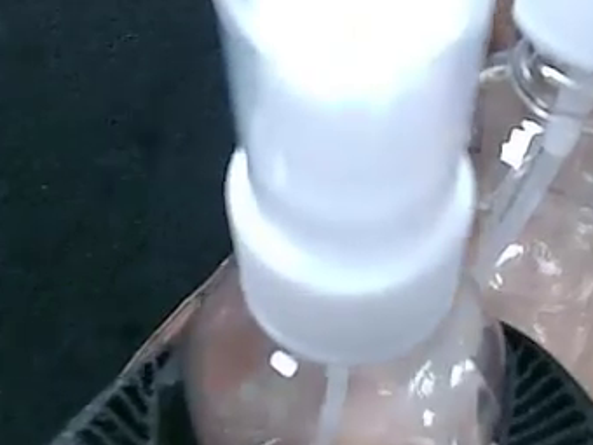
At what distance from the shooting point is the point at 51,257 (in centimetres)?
21.6

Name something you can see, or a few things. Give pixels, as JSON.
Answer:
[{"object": "clear bottle", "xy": [335, 423]}]

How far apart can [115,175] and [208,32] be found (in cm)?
6.4

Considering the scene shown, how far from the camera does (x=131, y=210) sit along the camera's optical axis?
0.224 meters

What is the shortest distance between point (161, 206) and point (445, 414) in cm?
13.6

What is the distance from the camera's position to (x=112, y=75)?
0.255 metres

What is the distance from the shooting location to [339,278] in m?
0.081

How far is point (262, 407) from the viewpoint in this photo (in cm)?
10.1

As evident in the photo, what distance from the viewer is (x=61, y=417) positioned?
7.44 inches

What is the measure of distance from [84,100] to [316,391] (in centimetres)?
17.5

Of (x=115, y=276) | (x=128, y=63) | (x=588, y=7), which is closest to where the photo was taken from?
(x=588, y=7)

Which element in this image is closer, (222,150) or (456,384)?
(456,384)

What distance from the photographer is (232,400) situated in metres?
0.102

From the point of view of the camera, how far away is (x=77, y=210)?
225mm

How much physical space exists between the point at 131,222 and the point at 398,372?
0.135 m

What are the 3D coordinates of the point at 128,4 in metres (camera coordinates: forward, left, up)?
(0.275, 0.057, 0.074)

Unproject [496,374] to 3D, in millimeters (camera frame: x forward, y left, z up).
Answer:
(112, -29, -22)

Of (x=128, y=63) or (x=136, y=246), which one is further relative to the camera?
(x=128, y=63)
